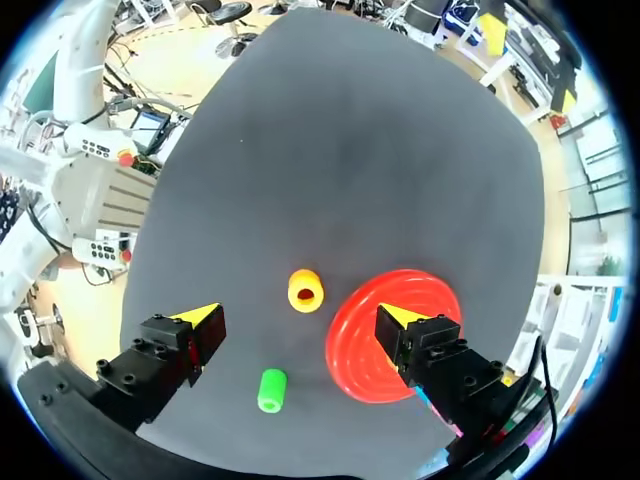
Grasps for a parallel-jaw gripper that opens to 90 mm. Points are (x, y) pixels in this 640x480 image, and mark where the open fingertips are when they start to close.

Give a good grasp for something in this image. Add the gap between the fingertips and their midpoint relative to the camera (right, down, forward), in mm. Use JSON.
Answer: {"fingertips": [[279, 286], [332, 289]], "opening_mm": 48, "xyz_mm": [-2, 49, 187]}

